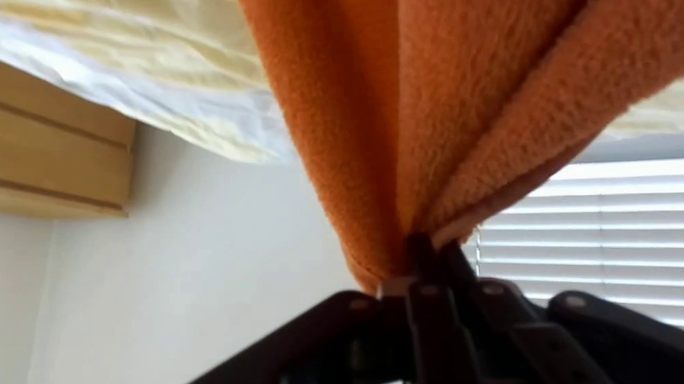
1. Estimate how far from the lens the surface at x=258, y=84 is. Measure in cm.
Roughly 79.0cm.
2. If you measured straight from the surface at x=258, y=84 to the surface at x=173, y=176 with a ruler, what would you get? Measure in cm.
Roughly 107.1cm.
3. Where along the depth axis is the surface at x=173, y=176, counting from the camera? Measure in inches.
Approximately 68.9in.
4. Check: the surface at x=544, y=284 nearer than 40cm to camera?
No
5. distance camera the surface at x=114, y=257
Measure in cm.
It's roughly 176.3cm from the lens.
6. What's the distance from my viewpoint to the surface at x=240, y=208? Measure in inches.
Its depth is about 61.3in.
